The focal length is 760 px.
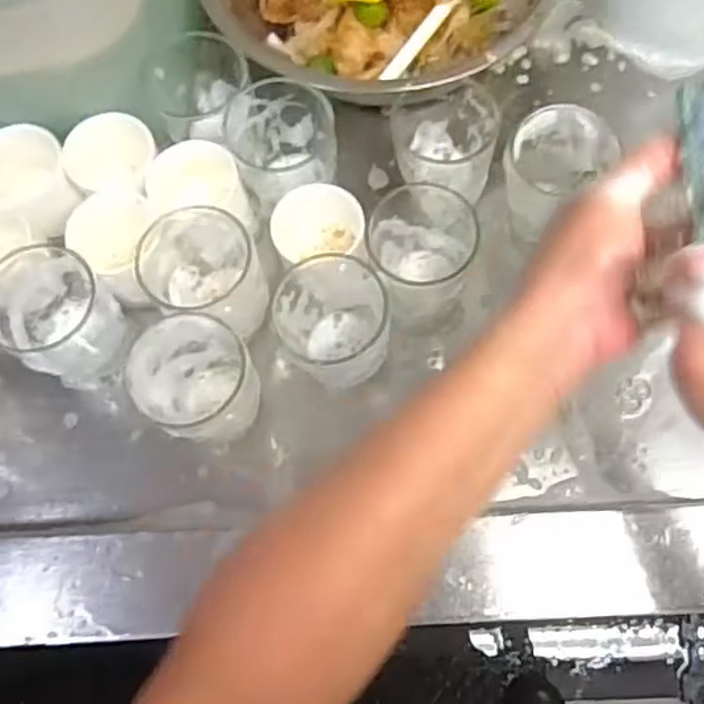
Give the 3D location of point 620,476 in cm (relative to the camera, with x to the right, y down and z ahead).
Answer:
(20.9, 9.6, 56.1)

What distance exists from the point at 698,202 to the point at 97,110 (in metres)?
0.454

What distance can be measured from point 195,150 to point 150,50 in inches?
3.46

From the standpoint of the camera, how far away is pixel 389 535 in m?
0.334

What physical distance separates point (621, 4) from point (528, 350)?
1.460ft

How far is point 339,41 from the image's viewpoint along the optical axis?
62.7 centimetres

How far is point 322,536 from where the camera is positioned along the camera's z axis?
0.331 meters

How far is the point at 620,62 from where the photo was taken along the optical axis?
25.65 inches

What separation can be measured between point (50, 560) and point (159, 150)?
30.7 centimetres

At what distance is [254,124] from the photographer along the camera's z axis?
23.56 inches

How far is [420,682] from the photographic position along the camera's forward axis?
1254 millimetres

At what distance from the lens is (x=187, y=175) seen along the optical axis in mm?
577

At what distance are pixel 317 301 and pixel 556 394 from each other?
23.8 cm

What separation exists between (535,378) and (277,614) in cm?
15.5

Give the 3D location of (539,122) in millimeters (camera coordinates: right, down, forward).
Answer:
(141, -167, 550)

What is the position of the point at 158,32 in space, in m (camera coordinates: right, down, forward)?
(-0.139, -0.239, 0.600)

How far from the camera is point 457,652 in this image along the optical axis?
1.265 meters

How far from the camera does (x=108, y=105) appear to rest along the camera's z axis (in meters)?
0.604
